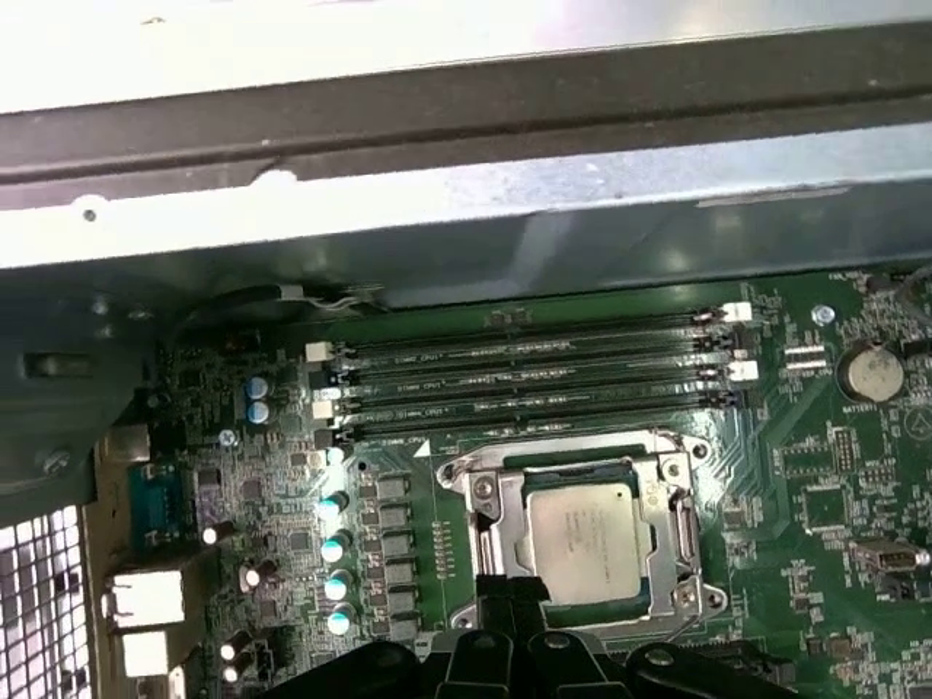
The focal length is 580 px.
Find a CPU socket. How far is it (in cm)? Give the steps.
Position in the image: (590, 513)
Edge pixels: (470, 550), (698, 529)
Apparent size = √((698 - 470)² + (550 - 529)²) = 229 px
Actual size ≈ 8.3 cm
Depth = focal length · actual size / apparent size = 580 · 8.3 / 229 = 21.0 cm
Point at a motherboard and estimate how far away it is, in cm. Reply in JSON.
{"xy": [701, 457], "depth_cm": 21.6}
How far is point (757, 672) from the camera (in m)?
0.198
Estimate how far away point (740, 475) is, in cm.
21.5
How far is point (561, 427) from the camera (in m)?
0.215
